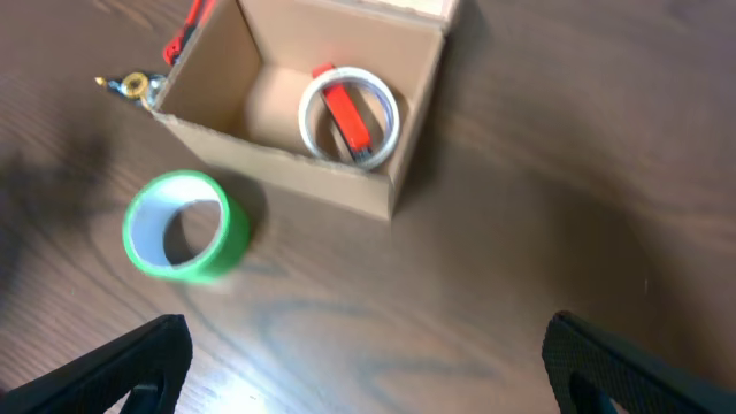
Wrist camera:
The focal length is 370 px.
**How far apart sideways are the gripper tips and the green roll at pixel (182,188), and in what direction?
(A) 164 mm to the right (B) 164 mm to the left**
B

**Would moving the gripper 400 mm in its pointing direction leave it still before the green roll?
(A) Yes (B) No**
B

